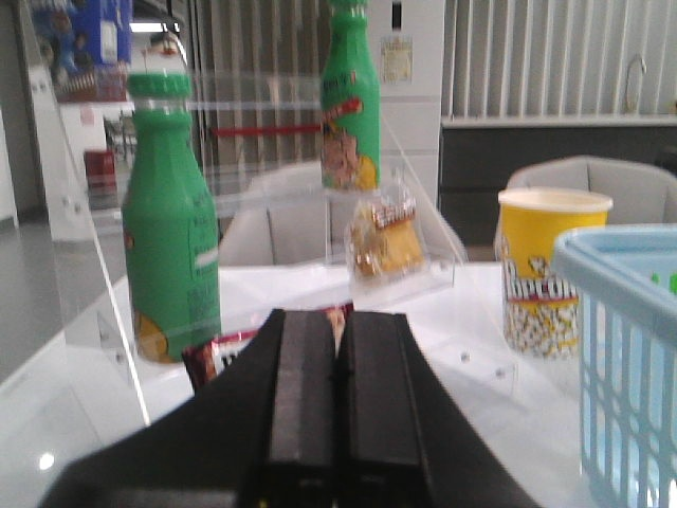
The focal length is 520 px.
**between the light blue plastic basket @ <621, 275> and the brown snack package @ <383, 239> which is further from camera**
The brown snack package

